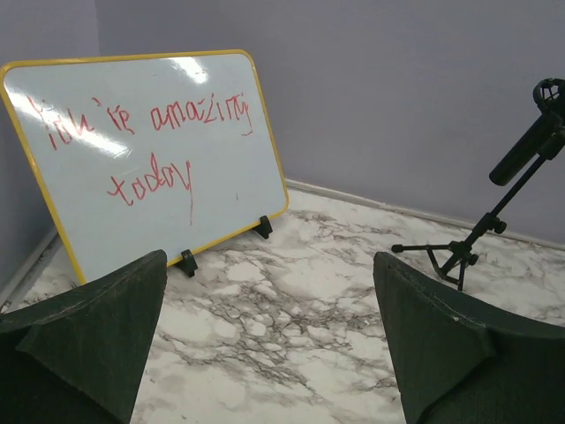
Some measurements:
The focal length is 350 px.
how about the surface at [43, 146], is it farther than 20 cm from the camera Yep.
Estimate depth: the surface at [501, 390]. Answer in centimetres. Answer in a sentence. Seen from the camera, the surface at [501, 390] lies at a depth of 6.3 cm.
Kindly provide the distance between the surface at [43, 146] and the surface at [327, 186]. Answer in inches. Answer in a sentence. A string stretched from the surface at [43, 146] to the surface at [327, 186] would measure 21.5 in.
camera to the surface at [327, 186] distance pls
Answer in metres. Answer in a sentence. The camera sees the surface at [327, 186] at a depth of 0.790 m.
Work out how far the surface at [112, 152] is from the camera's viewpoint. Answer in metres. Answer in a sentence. The surface at [112, 152] sits 0.432 m from the camera.
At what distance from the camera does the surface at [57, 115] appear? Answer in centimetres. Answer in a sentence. The surface at [57, 115] has a depth from the camera of 39.2 cm.
